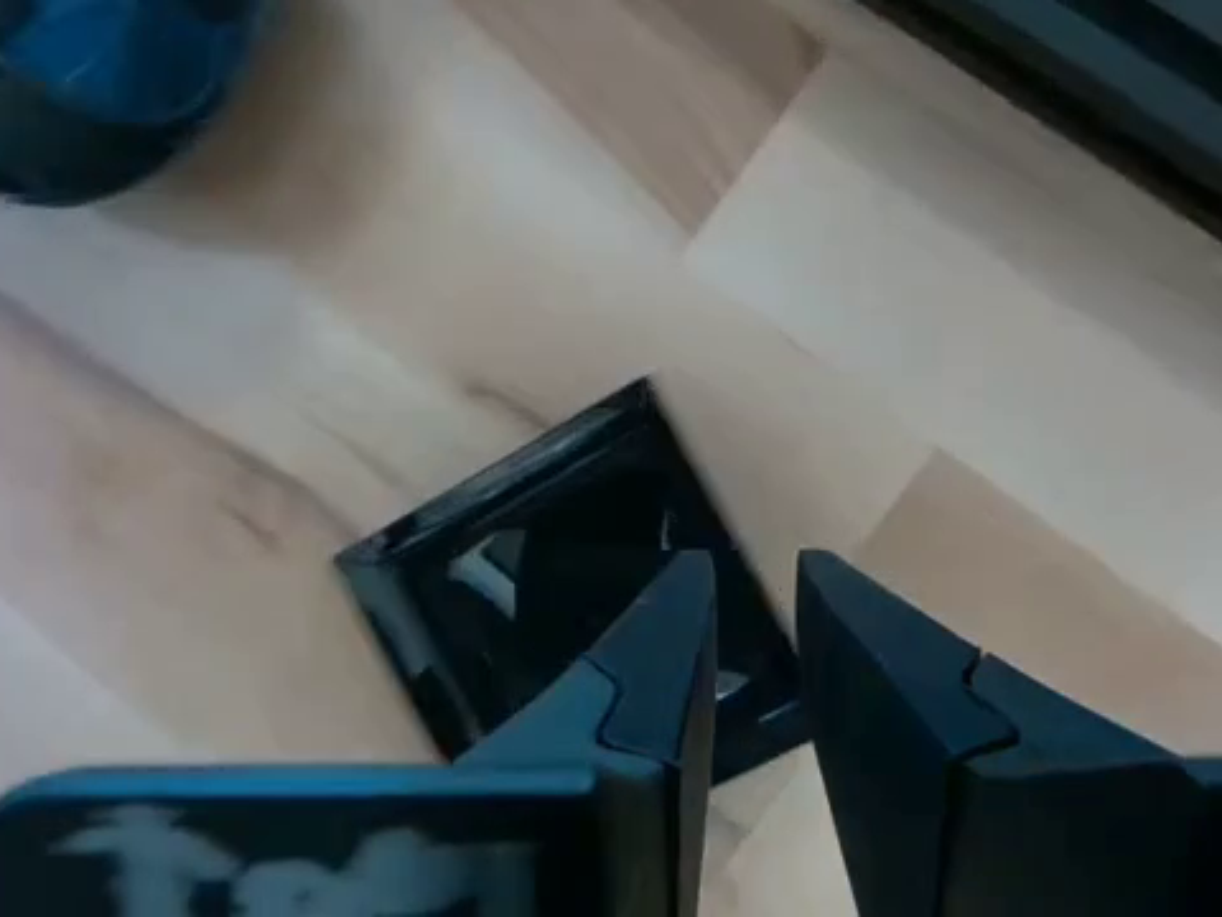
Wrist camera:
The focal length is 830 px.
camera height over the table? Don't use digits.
One hundred forty-eight millimetres.
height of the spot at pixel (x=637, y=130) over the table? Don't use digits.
Zero millimetres.
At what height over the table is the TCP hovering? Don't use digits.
Thirty-nine millimetres.
